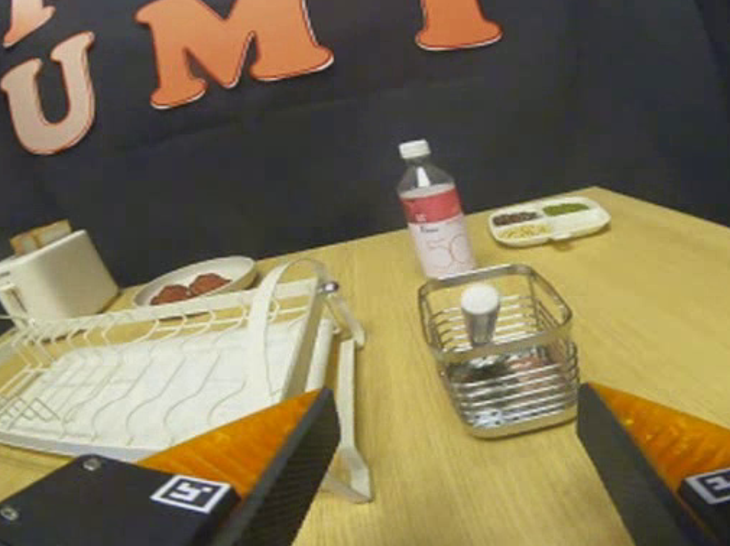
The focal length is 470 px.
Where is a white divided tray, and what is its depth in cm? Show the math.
Position in the image: (550, 220)
Edges: (488, 229), (607, 213)
Apparent size = sqrt((607 - 488)^2 + (229 - 213)^2) = 120 px
True size: about 15.6 cm
Depth = focal length * true size / apparent size = 470 * 15.6 / 120 = 61.1 cm
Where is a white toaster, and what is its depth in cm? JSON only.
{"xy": [49, 278], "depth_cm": 51.9}
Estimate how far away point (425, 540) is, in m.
0.179
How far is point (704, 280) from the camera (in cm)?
38.8
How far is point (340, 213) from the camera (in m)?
0.793
